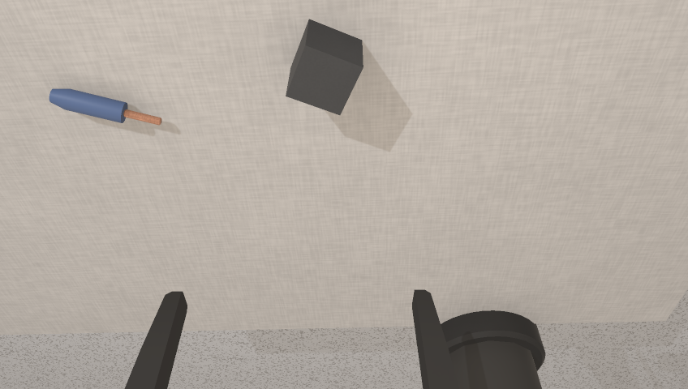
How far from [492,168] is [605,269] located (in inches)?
5.07

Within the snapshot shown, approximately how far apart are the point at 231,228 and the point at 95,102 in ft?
0.361

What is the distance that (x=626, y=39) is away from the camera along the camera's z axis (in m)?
0.228

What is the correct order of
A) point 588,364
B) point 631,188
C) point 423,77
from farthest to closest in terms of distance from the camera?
point 588,364 → point 631,188 → point 423,77

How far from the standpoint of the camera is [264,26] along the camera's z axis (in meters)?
0.226

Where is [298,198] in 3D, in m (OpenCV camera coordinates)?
(-0.027, 0.002, 0.297)

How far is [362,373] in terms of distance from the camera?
1988 millimetres

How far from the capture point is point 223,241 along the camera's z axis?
323 mm

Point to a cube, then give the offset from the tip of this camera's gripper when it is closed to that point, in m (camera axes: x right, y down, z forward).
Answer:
(325, 67), offset (0.004, -0.082, 0.074)

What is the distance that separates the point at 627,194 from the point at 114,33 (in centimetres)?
28.8

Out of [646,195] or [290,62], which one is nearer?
[290,62]

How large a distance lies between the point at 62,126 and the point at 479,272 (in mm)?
269

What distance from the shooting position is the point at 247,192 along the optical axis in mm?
294

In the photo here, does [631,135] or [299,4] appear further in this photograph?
[631,135]

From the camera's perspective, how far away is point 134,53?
23.5cm

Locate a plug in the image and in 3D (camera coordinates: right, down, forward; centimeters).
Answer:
(97, 106), at (-12.0, -4.3, 24.4)

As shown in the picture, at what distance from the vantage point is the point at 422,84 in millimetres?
245

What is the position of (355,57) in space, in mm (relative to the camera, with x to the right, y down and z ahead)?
(5, -59, 215)

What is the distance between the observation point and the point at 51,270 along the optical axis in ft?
1.132
